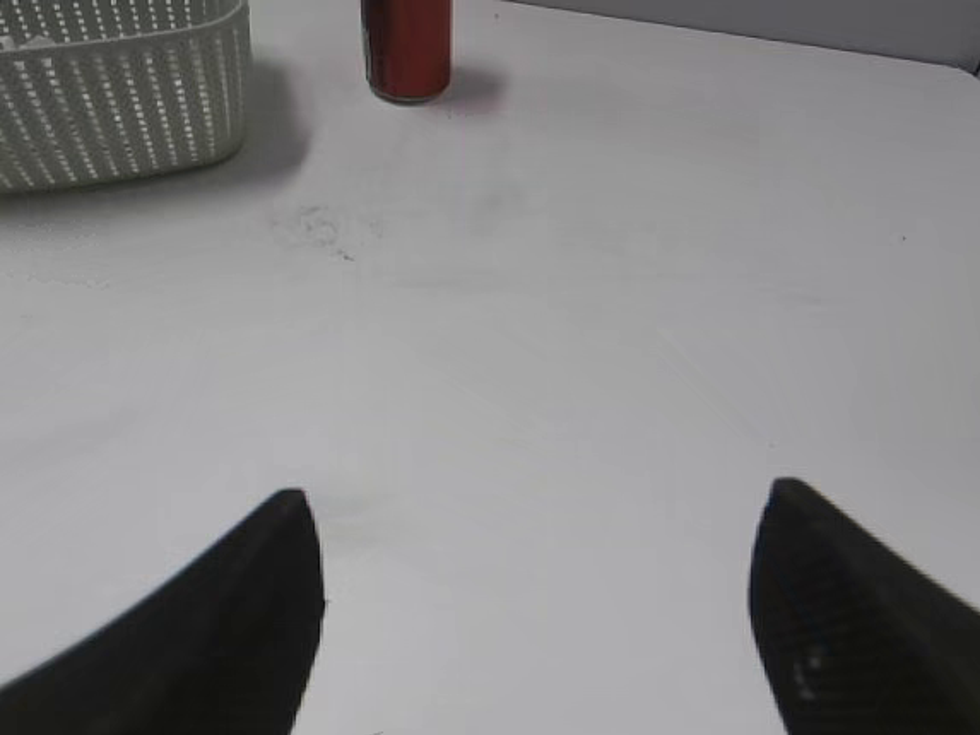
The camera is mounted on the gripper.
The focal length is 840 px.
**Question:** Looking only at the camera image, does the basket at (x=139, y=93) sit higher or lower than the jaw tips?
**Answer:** higher

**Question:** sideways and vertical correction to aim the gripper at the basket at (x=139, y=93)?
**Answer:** left: 19.5 cm, up: 2.8 cm

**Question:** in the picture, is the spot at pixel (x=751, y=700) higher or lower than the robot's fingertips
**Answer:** lower

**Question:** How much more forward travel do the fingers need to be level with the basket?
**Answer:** about 35.1 cm

